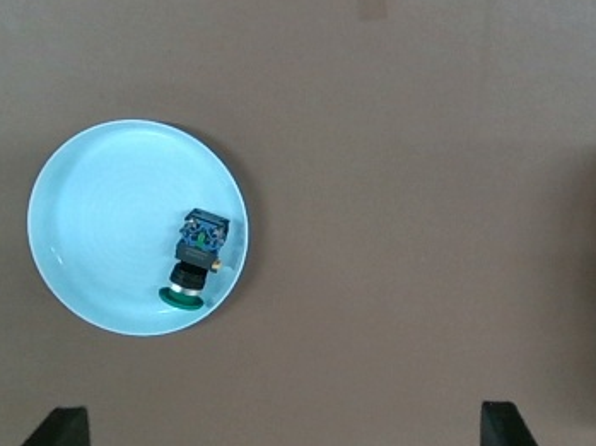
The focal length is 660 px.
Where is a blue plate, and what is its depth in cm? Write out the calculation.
Pixel: (115, 192)
Endpoints: (59, 149), (216, 306)
Apparent size = √((216 − 59)² + (306 − 149)²) = 222 px
Physical size ≈ 18.3 cm
Distance = focal length × physical size / apparent size = 660 × 18.3 / 222 = 54.4 cm
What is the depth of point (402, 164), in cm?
55.0
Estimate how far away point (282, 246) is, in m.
0.56
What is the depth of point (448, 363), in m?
0.57
